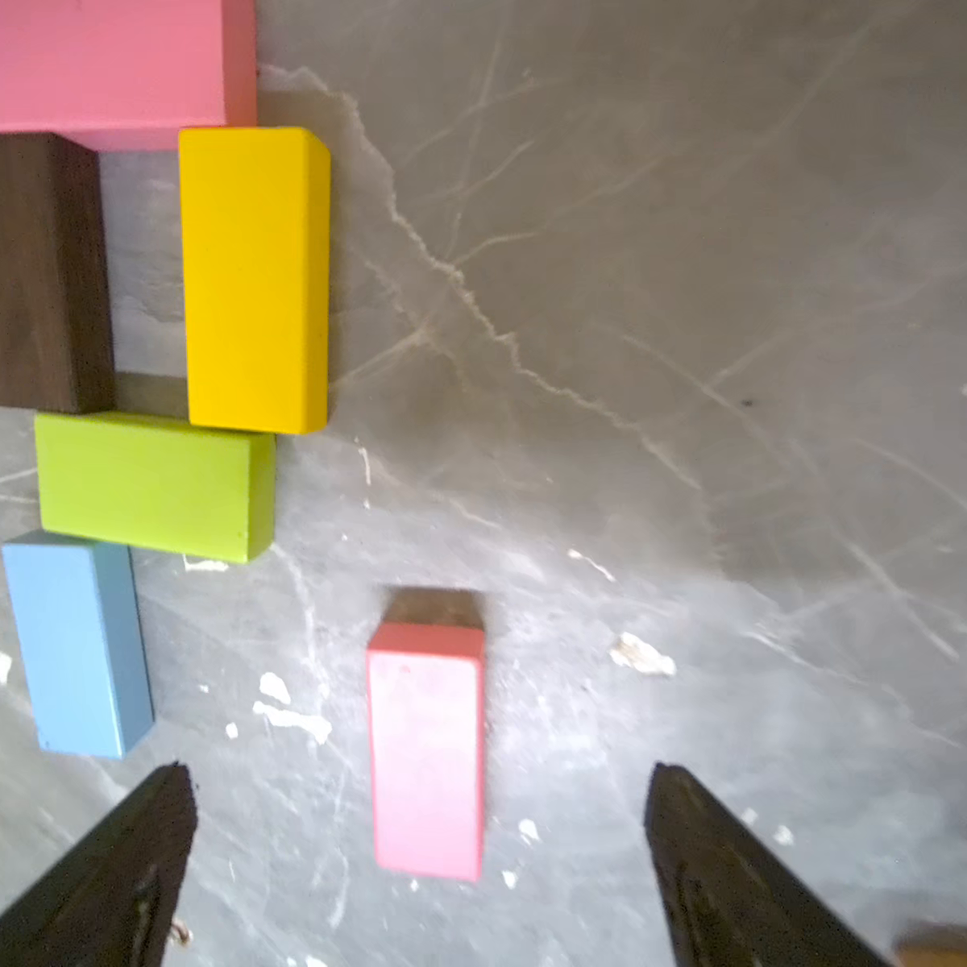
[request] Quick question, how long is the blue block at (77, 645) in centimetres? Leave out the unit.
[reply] 6.2
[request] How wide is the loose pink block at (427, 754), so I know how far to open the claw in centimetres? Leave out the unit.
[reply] 2.8
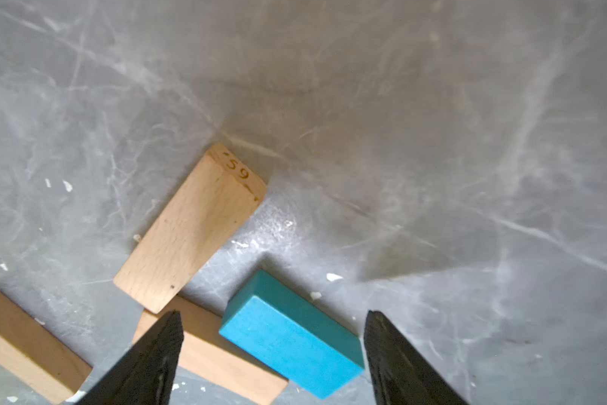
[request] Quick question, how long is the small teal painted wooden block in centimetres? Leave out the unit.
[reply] 6.3
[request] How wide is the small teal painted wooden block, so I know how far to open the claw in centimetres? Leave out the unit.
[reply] 3.3
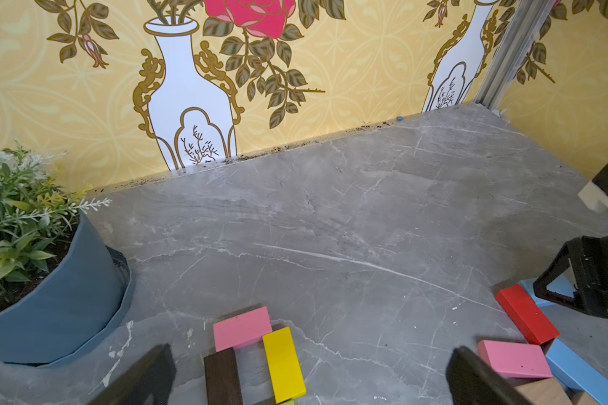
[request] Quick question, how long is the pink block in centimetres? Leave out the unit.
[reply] 6.0
